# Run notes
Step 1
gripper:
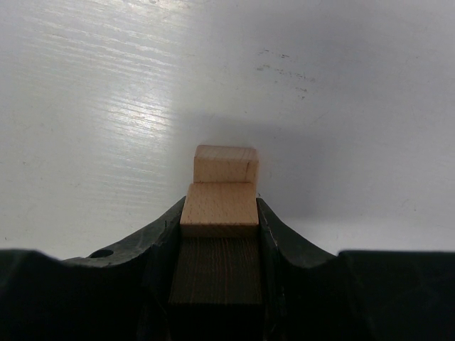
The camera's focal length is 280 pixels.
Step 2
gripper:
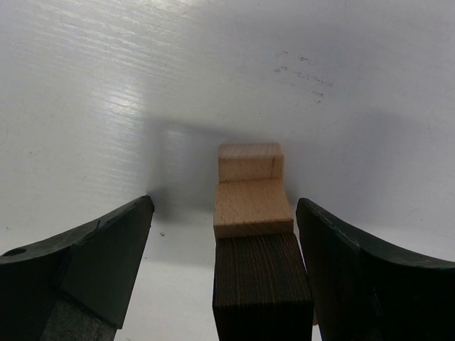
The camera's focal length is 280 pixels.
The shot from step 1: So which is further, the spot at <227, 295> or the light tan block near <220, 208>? The light tan block near <220, 208>.
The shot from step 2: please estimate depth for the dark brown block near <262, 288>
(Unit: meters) 0.084 m.
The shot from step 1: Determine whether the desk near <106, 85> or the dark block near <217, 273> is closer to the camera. The dark block.
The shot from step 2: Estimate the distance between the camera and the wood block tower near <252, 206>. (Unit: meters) 0.111 m.
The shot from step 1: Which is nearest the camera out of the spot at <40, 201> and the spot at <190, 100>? The spot at <190, 100>.
